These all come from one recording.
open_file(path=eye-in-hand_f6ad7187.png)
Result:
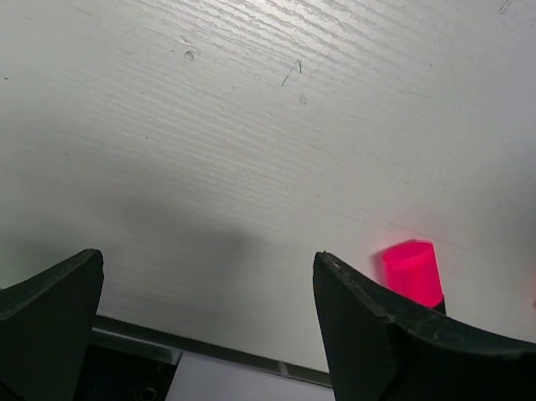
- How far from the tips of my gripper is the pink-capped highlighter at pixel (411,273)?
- 114 millimetres.
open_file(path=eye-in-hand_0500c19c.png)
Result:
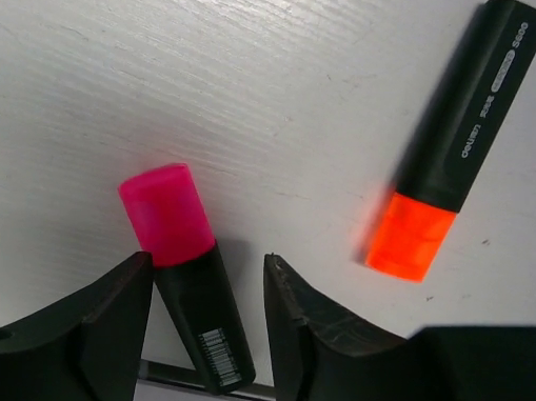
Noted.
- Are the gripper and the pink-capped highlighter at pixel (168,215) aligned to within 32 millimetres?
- Yes.
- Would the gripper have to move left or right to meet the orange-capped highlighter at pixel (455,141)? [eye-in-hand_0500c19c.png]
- Right.
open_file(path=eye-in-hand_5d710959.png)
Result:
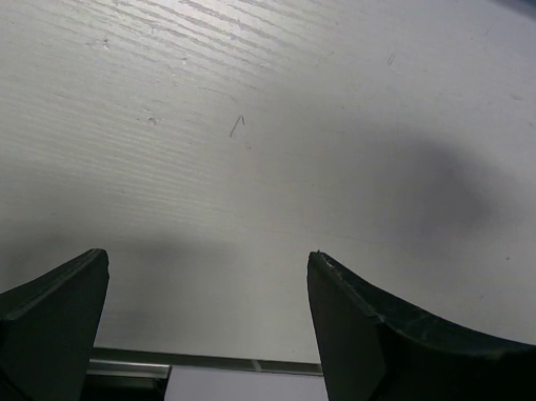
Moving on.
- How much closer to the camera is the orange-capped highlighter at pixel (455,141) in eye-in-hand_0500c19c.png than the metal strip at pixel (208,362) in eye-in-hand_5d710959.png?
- 114 millimetres.
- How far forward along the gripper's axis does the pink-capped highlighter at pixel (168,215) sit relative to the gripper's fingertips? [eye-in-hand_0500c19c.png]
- 9 millimetres.
